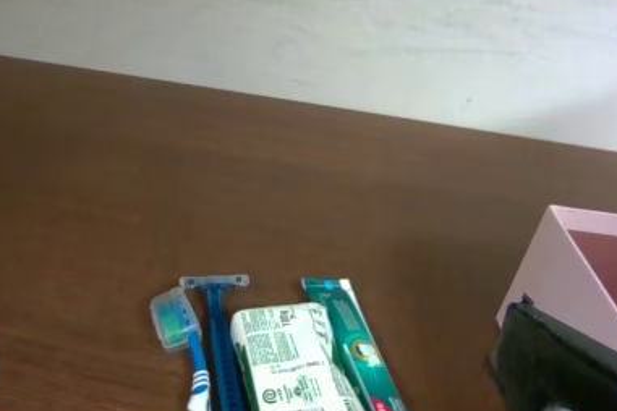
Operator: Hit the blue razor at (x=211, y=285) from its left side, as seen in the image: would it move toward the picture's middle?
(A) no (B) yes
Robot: B
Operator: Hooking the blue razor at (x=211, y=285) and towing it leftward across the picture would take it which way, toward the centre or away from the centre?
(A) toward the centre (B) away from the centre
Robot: B
